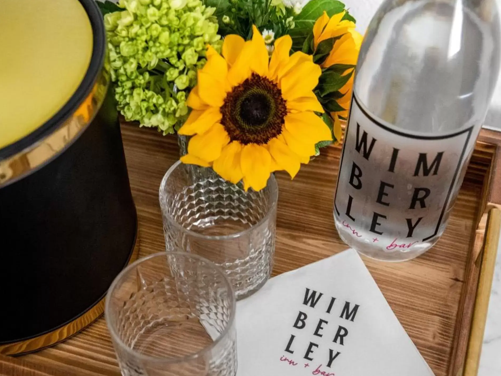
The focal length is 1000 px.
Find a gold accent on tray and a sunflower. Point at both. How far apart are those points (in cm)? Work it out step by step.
Gold accent on tray: at (481, 302), depth ≈ 63.4 cm
Sunflower: at (254, 111), depth ≈ 62.0 cm
Offset in the image plane ≈ 18.8 cm
Depth offset = 63.4 - 62.0 = 1.4 cm
Straight-line distance = √(offset in the image plane² + depth offset²) = √(18.8² + 1.4²) = 18.9 cm
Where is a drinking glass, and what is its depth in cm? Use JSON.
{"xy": [174, 330], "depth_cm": 68.6}
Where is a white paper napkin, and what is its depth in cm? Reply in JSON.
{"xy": [326, 354], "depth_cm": 66.5}
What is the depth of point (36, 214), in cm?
57.5
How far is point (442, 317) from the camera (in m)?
0.680
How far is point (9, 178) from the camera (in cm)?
54.9
